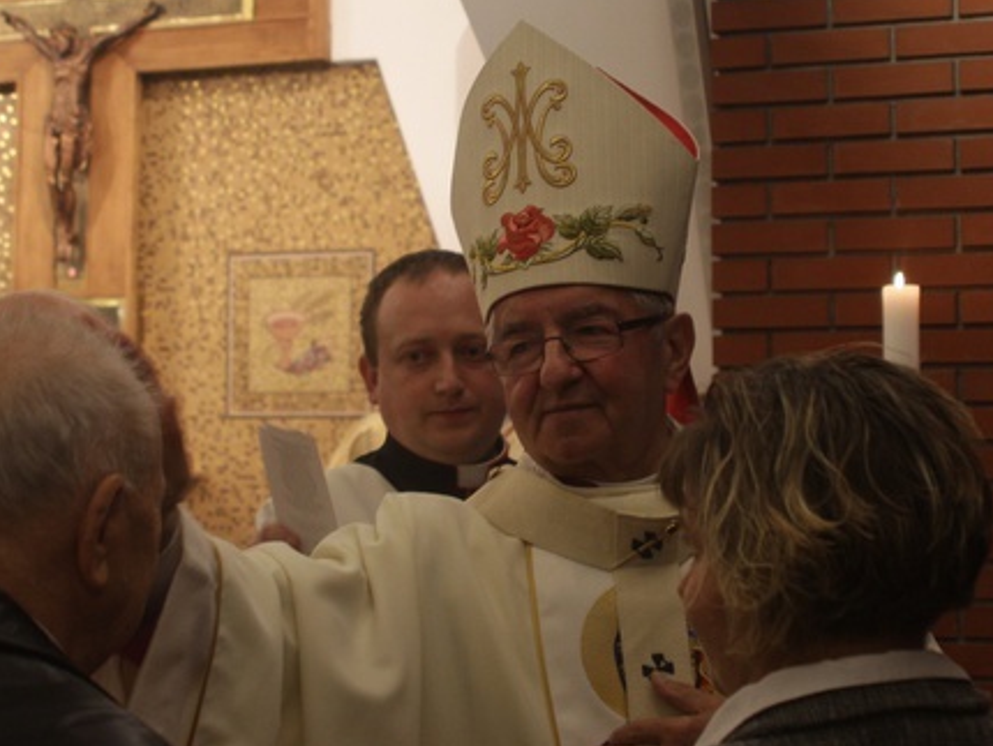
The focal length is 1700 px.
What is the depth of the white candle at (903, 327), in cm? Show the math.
Edge pixels: (901, 270), (901, 366)
Actual span ≈ 17.4 cm
Apparent span = 366 - 270 = 96 px
Distance = focal length * actual span / apparent span = 1700 * 17.4 / 96 = 308.1 cm
